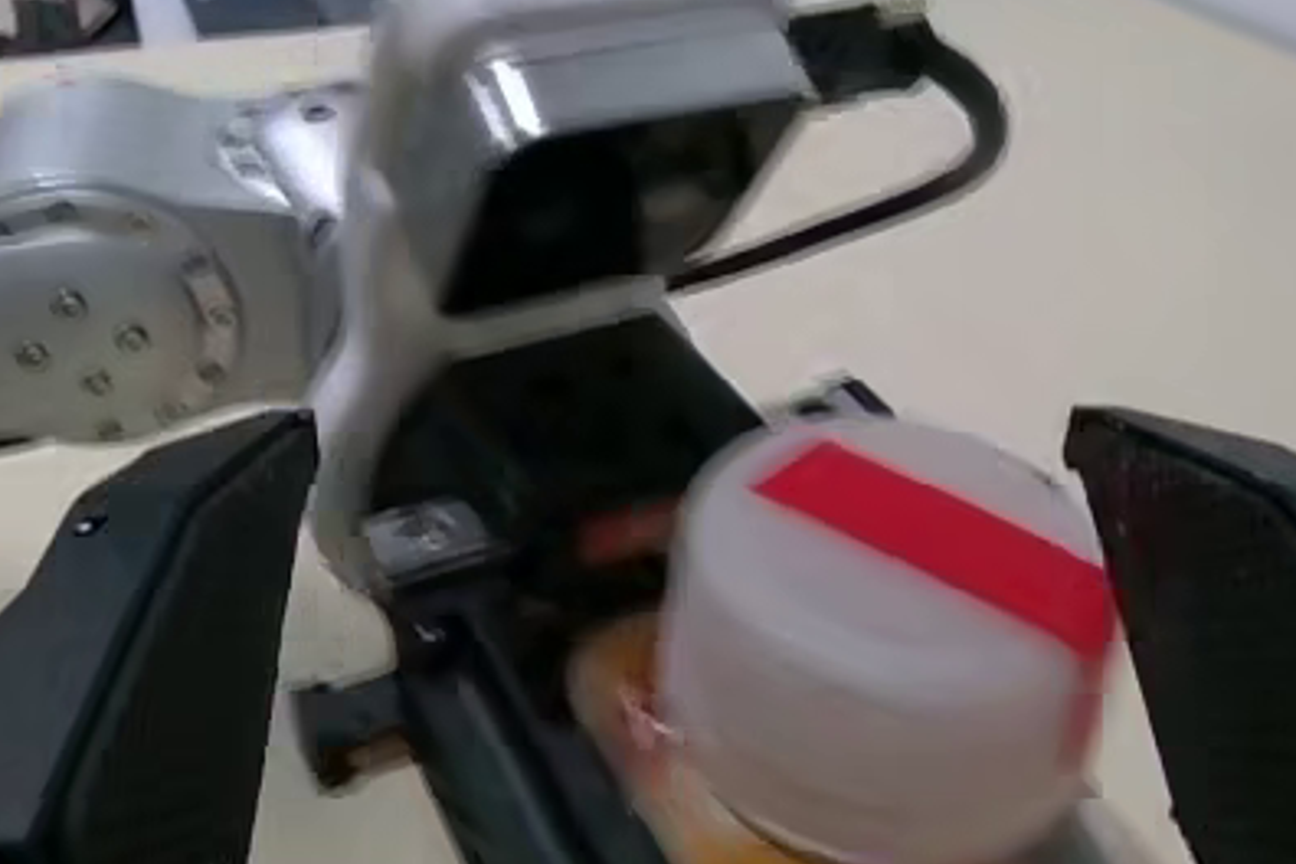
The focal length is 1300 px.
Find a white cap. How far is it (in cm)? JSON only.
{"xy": [888, 597], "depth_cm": 10.8}
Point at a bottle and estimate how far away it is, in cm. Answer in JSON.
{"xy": [846, 728], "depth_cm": 10.3}
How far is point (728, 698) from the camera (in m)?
0.11
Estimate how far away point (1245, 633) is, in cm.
7.9
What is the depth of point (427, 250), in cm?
16.3
